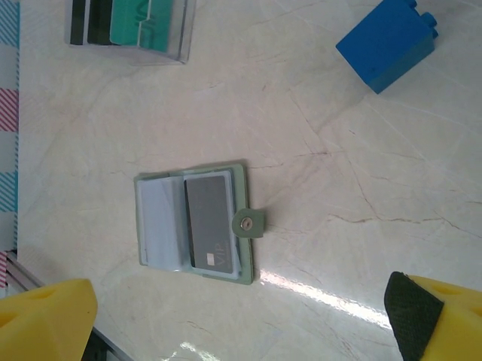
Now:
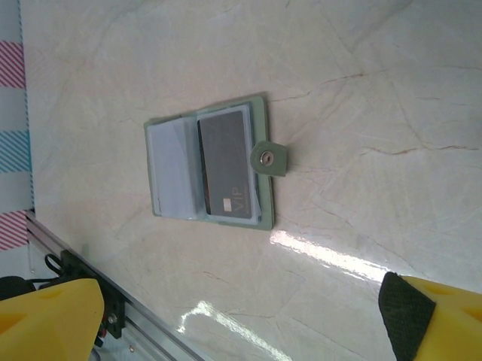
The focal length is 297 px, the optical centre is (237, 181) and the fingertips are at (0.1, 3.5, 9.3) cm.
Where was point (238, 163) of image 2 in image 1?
[220, 221]
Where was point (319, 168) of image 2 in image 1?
[292, 229]
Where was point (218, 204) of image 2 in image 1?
[202, 258]
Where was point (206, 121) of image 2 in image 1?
[192, 181]
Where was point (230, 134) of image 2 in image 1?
[214, 195]
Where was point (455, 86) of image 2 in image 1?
[399, 170]
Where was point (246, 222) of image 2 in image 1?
[228, 276]
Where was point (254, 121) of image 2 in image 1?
[235, 185]
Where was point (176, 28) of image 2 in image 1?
[166, 96]
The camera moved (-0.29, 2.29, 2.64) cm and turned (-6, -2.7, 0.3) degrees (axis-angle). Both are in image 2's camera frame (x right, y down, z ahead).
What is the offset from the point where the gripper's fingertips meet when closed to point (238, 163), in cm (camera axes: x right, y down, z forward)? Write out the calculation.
Same point in image 1: (220, 221)
Lens distortion: small
Corrected for the turn = (220, 221) rotated by (6, 2.7, -0.3) degrees = (234, 190)
Parallax in y = 190 - 163 = 27 px
Pixels from centre = 190 - 181 = 9 px
Depth = (focal length * move down - pixels from centre * move ahead) / parallax = (297 * 2.29 - 9 * 2.64) / 27 = (680.13 - 23.76) / 27 = 656.37 / 27 = 24.3 cm
Right of the camera = (x - centre x) * depth / focal length = (238 - 237) * 24.3 / 297 = 0.1 cm
Down from the camera = (y - centre y) * depth / focal length = (163 - 181) * 24.3 / 297 = -1.5 cm
Offset = (right, down, depth) - fingertips = (0.1, -1.5, 24.3) - (0.1, 3.5, 9.3) = (0.0, -5.0, 15.0) cm
Between the fingers? no
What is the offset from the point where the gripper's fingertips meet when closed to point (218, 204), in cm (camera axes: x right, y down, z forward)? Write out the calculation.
Same point in image 1: (202, 258)
Lens distortion: small
Corrected for the turn = (202, 258) rotated by (6, 2.7, -0.3) degrees = (217, 225)
Parallax in y = 225 - 204 = 21 px
Pixels from centre = 225 - 181 = 44 px
Depth = (focal length * move down - pixels from centre * move ahead) / parallax = (297 * 2.29 - 44 * 2.64) / 21 = (680.13 - 116.16) / 21 = 563.97 / 21 = 26.9 cm
Right of the camera = (x - centre x) * depth / focal length = (218 - 237) * 26.9 / 297 = -1.7 cm
Down from the camera = (y - centre y) * depth / focal length = (204 - 181) * 26.9 / 297 = 2.1 cm
Offset = (right, down, depth) - fingertips = (-1.7, 2.1, 26.9) - (0.1, 3.5, 9.3) = (-1.8, -1.4, 17.6) cm
Between the fingers? no
